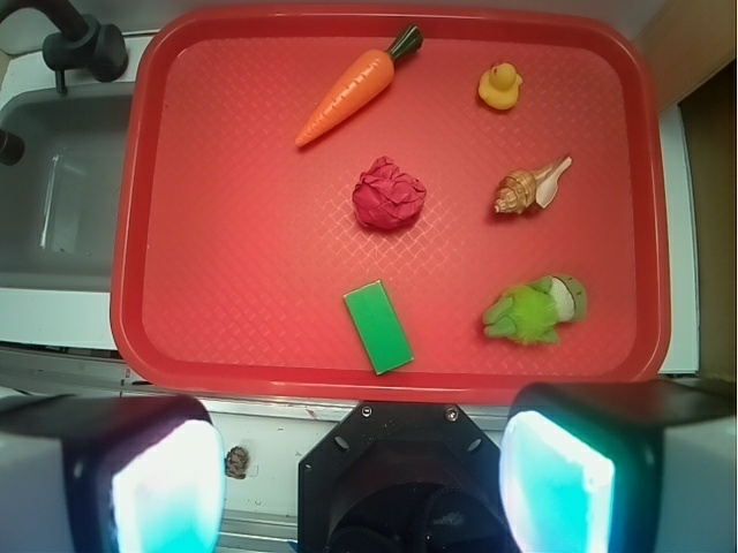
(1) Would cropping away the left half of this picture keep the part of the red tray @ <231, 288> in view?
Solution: No.
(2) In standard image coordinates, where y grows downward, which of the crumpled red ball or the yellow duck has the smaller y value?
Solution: The yellow duck.
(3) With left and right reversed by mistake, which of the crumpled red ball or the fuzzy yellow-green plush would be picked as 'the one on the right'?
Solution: The crumpled red ball.
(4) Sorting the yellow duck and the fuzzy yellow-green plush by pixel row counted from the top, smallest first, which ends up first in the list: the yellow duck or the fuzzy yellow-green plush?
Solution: The yellow duck.
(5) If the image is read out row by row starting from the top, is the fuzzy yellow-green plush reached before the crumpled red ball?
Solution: No.
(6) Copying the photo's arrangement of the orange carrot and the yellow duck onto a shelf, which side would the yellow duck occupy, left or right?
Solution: Right.
